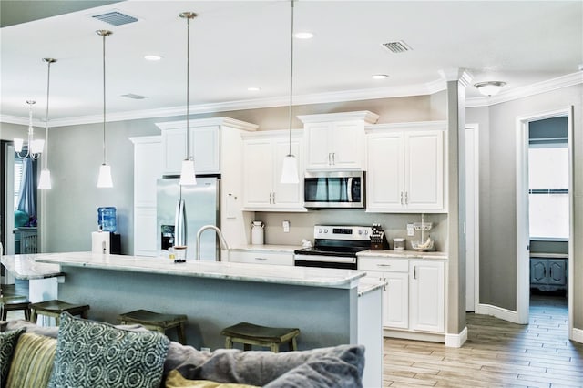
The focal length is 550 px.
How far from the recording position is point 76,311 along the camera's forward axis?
377 centimetres

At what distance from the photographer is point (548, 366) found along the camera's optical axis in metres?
4.65

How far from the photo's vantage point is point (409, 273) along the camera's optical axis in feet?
17.8

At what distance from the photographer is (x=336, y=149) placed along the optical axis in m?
5.91

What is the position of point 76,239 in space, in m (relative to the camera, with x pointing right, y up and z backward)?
(-3.27, -0.69, -8.36)

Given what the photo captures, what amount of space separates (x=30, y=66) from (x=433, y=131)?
156 inches

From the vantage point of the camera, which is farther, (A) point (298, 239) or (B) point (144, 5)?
(A) point (298, 239)

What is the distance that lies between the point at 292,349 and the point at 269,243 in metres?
3.74

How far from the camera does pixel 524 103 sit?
611 cm

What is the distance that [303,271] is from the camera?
3217 mm

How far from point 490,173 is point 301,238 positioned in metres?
2.41

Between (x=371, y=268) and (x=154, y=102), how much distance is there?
11.7 feet

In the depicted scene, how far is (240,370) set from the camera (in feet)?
6.79

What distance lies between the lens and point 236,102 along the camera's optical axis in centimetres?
691

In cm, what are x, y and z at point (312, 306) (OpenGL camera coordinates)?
(12, -64, -311)

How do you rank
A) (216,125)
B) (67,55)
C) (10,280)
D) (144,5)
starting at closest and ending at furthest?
(144,5)
(67,55)
(216,125)
(10,280)

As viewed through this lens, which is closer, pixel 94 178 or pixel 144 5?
pixel 144 5

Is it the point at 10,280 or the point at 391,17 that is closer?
the point at 391,17

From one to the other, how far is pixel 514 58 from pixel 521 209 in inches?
81.9

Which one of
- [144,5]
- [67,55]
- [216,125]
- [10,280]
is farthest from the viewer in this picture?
[10,280]

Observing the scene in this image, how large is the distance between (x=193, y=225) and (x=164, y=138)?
1.17 meters

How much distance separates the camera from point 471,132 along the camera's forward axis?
6707 mm

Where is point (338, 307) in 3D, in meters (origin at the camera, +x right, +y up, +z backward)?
(0.26, -0.63, -3.03)
